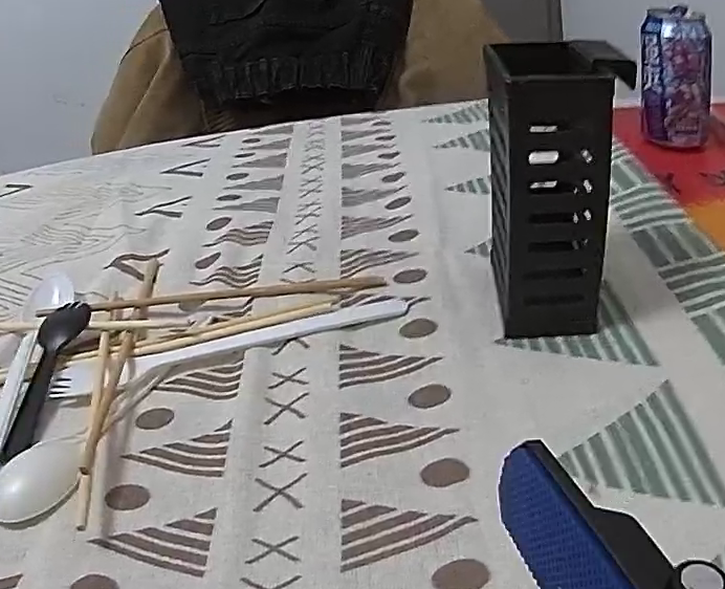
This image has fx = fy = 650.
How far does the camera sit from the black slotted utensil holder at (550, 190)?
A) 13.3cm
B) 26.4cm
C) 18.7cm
B)

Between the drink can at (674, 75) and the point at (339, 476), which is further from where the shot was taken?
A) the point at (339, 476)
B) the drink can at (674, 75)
B)

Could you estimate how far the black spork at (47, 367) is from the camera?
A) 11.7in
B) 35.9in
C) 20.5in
A)

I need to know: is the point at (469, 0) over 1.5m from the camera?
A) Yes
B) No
B)

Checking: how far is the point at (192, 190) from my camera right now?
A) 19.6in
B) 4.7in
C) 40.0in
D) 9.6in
A)

